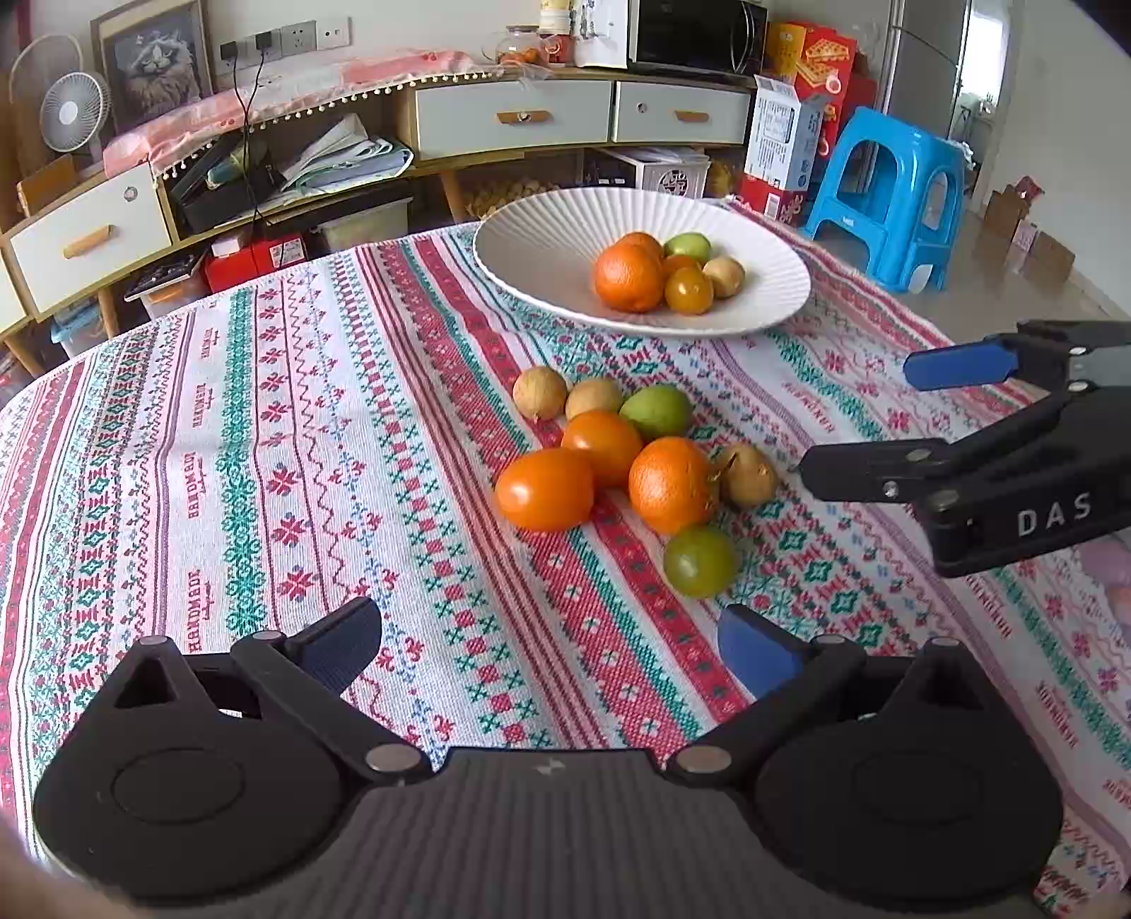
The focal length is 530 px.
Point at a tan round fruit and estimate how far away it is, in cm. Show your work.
Location: (539, 394)
Edges: (531, 418), (548, 367)
Apparent size = √((548 - 531)² + (418 - 367)²) = 54 px
Real size ≈ 2.5 cm
Distance = focal length × real size / apparent size = 530 × 2.5 / 54 = 24.5 cm
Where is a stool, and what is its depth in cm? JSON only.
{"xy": [893, 244], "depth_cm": 103.6}
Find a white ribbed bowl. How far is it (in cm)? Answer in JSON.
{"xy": [539, 247], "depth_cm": 33.0}
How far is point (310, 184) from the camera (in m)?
0.853
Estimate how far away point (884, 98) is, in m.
1.033
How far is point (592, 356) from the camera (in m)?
0.283
